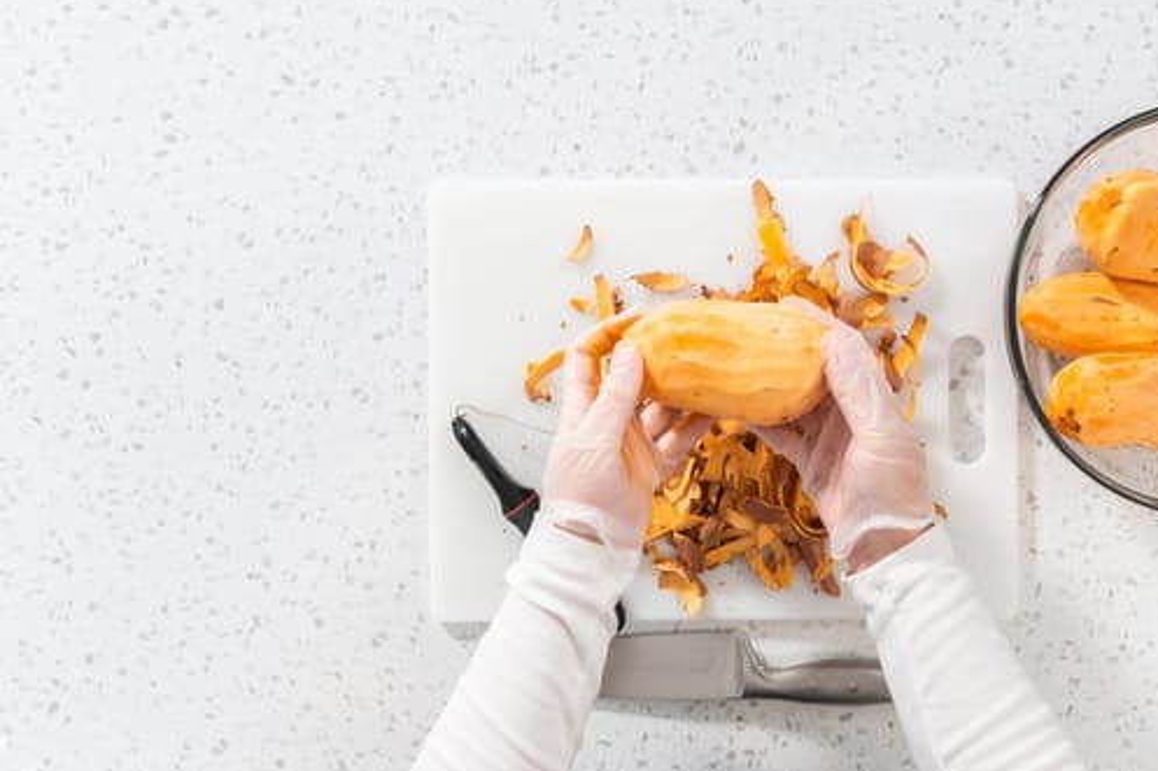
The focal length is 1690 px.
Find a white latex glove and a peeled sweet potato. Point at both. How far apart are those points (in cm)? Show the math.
White latex glove: pixel (858, 453), depth ≈ 100.3 cm
Peeled sweet potato: pixel (1149, 320), depth ≈ 103.7 cm
Gap across the image ≈ 19.9 cm
Depth gap = 103.7 − 100.3 = 3.4 cm
Distance = √(gap across the image² + depth gap²) = √(19.9² + 3.4²) = 20.2 cm
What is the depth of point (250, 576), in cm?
112.7
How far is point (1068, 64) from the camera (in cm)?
111.9
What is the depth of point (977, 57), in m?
1.117
